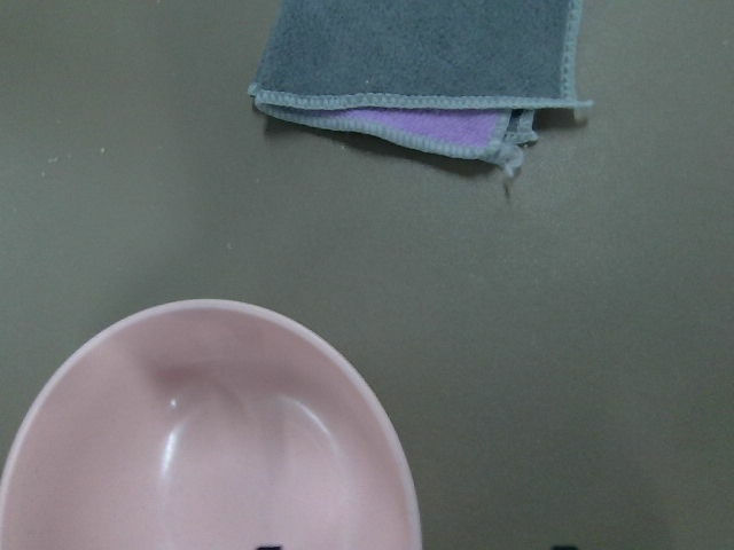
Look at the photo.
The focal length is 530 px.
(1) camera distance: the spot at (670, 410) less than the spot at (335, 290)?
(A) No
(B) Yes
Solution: B
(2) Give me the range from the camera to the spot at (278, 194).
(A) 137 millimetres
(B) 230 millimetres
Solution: B
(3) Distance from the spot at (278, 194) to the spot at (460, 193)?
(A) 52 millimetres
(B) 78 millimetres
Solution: B
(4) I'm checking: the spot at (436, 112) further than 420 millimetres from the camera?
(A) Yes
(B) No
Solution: B
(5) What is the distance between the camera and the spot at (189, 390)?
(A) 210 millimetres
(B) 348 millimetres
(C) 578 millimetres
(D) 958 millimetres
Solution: A
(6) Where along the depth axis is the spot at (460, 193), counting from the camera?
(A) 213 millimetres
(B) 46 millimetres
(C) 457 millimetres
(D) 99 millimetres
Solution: A
